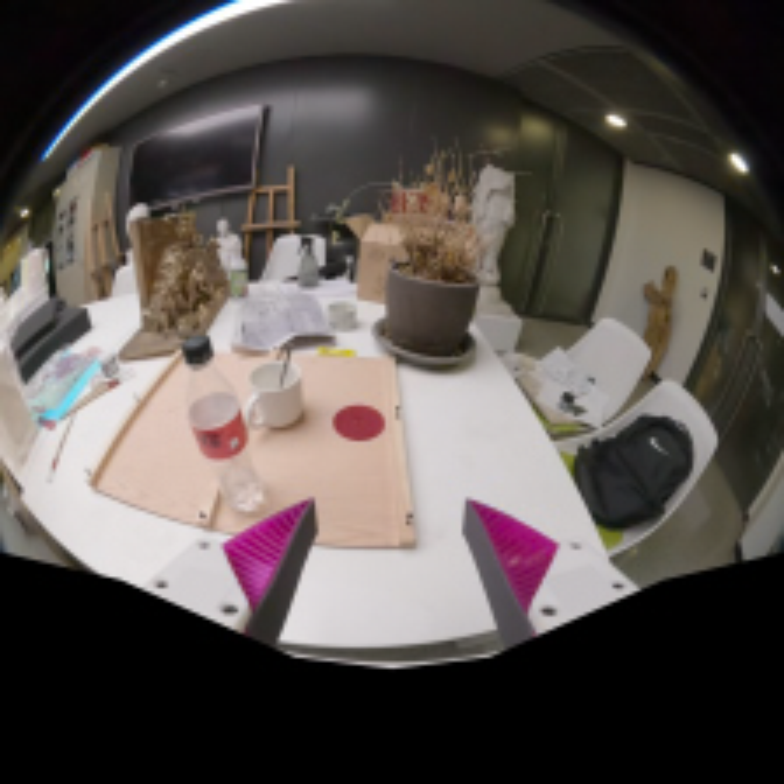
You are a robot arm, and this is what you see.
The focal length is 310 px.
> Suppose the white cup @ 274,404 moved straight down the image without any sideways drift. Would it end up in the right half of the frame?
no
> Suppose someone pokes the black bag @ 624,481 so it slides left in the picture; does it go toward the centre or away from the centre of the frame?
toward the centre
